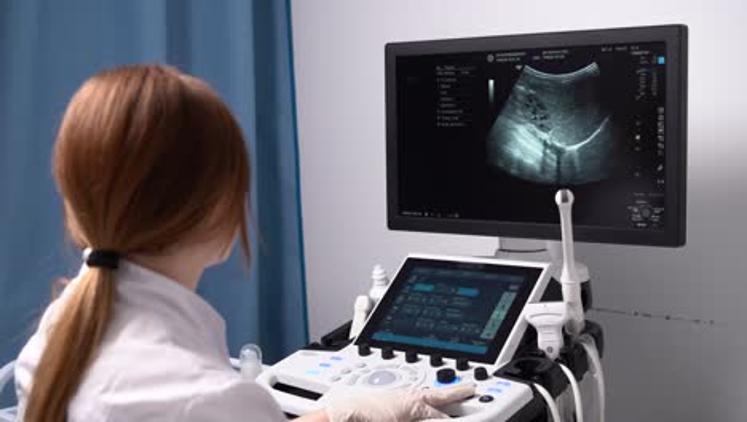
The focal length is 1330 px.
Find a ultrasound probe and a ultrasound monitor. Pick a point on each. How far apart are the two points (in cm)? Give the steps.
Ultrasound probe: pixel (570, 266), depth ≈ 213.2 cm
Ultrasound monitor: pixel (540, 135), depth ≈ 224.6 cm
Offset in the image plane ≈ 21.9 cm
Depth offset = 224.6 - 213.2 = 11.4 cm
Straight-line distance = √(offset in the image plane² + depth offset²) = √(21.9² + 11.4²) = 24.7 cm
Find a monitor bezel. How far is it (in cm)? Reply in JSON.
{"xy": [548, 42], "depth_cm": 221.1}
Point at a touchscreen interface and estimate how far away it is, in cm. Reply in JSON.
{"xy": [450, 307], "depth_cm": 221.4}
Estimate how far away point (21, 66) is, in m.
2.415
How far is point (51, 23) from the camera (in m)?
2.471
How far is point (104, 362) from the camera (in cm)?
155.4
